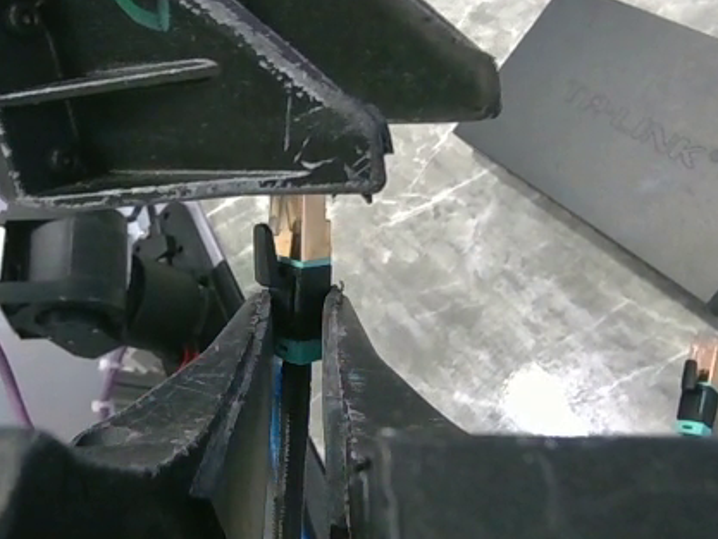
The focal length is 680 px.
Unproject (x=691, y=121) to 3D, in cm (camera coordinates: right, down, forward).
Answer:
(14.5, -6.5, 30.0)

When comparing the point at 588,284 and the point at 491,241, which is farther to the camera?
the point at 491,241

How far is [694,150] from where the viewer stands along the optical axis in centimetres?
29.6

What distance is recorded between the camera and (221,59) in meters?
0.120

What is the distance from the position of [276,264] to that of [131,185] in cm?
3.4

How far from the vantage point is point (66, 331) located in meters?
0.384

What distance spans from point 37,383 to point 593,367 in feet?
1.605

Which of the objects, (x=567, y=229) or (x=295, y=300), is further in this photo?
(x=567, y=229)

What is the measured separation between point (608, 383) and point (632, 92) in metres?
0.135

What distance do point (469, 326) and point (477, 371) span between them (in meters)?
0.024

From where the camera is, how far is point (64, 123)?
142 millimetres

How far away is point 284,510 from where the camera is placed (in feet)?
0.505

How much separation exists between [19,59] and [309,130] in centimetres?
6.5

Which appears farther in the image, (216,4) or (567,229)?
(567,229)

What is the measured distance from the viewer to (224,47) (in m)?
0.119

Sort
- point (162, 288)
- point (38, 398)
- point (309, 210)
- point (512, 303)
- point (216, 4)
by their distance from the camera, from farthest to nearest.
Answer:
point (38, 398) > point (162, 288) > point (512, 303) > point (309, 210) > point (216, 4)

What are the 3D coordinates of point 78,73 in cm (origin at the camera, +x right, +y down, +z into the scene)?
(-6.0, -4.2, 13.9)

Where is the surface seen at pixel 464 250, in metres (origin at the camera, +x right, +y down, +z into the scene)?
(0.058, -0.011, 0.380)

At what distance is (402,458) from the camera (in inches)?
1.38

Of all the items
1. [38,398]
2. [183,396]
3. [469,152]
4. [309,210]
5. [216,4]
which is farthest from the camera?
[38,398]

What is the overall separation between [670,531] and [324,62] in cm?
14.6

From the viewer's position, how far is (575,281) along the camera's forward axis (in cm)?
33.9

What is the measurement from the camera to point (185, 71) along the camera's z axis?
124 mm
